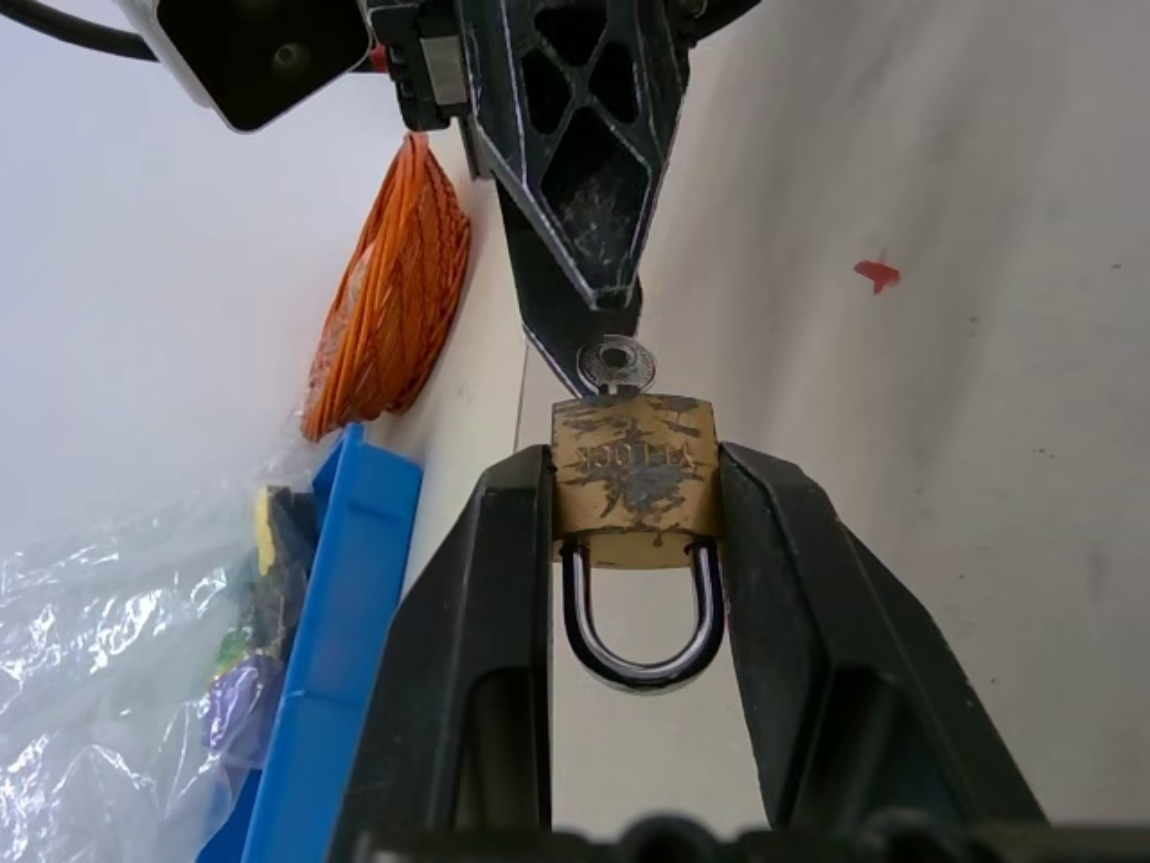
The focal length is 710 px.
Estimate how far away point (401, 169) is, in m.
0.501
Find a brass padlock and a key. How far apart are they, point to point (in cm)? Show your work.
Brass padlock: pixel (635, 468), depth ~ 9.1 cm
Key: pixel (617, 362), depth ~ 10.4 cm
Difference in the image plane ~ 1.5 cm
Depth difference = 10.4 - 9.1 = 1.3 cm
Total distance = sqrt(difference in the image plane**2 + depth difference**2) = sqrt(1.5**2 + 1.3**2) = 2.0 cm
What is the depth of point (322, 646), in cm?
40.4
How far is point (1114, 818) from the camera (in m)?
0.096
